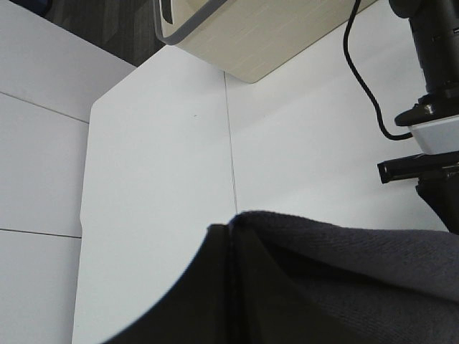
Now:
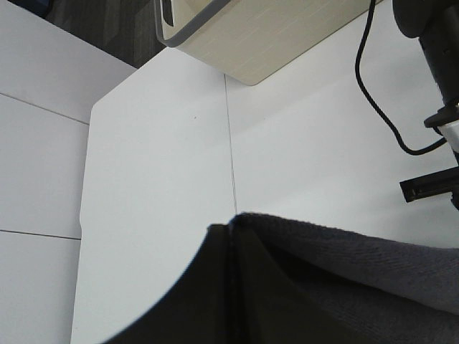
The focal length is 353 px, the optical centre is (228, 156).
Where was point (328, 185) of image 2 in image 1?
[327, 182]
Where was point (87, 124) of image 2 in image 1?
[87, 123]
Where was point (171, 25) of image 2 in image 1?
[171, 23]
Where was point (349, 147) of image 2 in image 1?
[348, 145]
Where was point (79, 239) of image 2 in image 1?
[79, 238]
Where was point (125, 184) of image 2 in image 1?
[125, 182]
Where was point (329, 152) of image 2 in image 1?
[328, 149]
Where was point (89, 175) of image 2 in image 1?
[89, 174]
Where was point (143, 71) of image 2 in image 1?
[143, 69]
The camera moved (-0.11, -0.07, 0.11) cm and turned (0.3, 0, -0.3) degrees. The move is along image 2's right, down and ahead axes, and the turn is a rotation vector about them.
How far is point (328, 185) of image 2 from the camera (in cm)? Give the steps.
Match in image 1: (327, 182)
Lens distortion: small
Without the rotation = (327, 182) rotated by (-0.3, 0, 0.3) degrees = (327, 184)
Shift in x = 327 - 328 = -1 px, too small to triangulate
Estimated depth ≈ 54.0 cm
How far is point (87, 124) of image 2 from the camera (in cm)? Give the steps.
Match in image 1: (87, 123)
Lens distortion: small
Without the rotation = (87, 123) rotated by (-0.3, 0, 0.3) degrees = (87, 124)
Shift in x = 87 - 87 = 0 px, too small to triangulate
Estimated depth ≈ 128.2 cm
